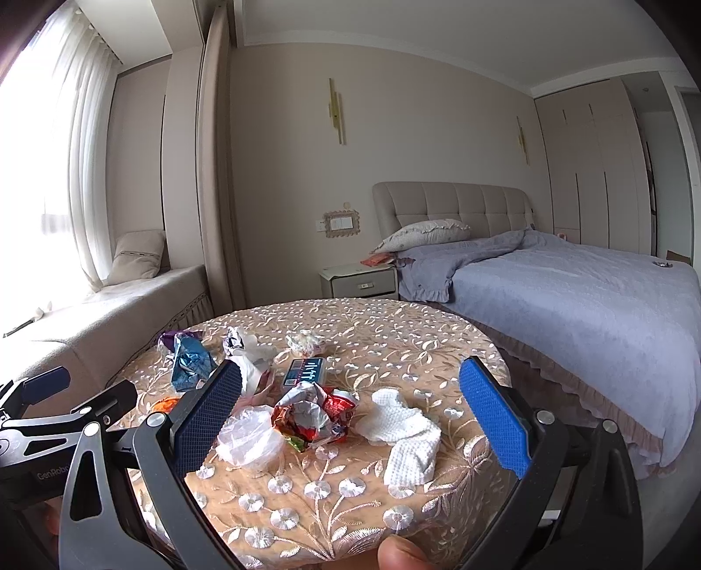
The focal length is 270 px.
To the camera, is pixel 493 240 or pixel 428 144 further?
pixel 428 144

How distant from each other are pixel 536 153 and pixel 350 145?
250.3cm

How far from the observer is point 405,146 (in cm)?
204.0

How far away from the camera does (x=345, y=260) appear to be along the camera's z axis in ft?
6.861

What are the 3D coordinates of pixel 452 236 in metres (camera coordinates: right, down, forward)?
(0.713, -0.360, 1.763)

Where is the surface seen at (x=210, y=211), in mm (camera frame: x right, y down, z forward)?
(-708, -394, 1210)

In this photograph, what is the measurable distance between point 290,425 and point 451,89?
3.013 m

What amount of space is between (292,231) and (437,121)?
5.517 feet

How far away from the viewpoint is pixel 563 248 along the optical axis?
158.8 cm

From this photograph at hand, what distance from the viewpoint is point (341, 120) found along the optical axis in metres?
1.853

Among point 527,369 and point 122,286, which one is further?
point 122,286

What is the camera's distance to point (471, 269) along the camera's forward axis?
124.4 centimetres

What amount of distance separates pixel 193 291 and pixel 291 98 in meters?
1.632

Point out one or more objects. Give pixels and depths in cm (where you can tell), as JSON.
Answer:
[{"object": "pillow", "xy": [421, 233], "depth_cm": 171.1}, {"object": "bed cover", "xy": [592, 298]}, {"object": "nightstand", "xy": [359, 281], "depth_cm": 177.8}]

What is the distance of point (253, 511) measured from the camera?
0.166 meters

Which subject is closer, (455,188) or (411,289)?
(411,289)

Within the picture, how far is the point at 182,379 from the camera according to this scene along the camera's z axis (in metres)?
0.345

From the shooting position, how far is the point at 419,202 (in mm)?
2063
